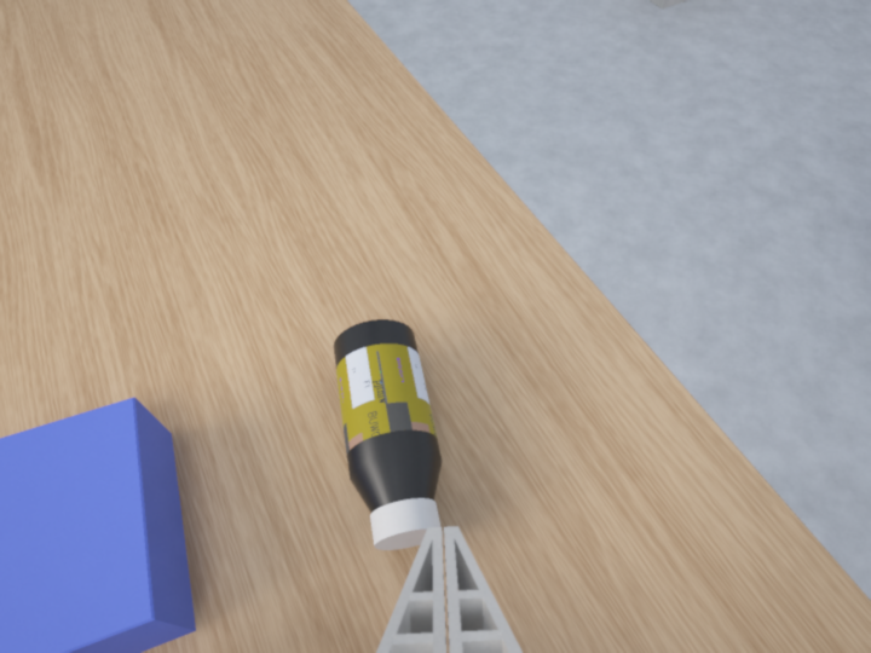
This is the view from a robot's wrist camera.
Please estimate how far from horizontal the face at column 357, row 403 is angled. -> 36 degrees
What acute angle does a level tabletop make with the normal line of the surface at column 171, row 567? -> 0 degrees
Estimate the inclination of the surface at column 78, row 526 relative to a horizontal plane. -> 0 degrees
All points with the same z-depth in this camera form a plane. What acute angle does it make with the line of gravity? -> 57 degrees
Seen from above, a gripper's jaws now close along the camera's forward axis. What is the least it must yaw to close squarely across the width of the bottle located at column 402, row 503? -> 78 degrees
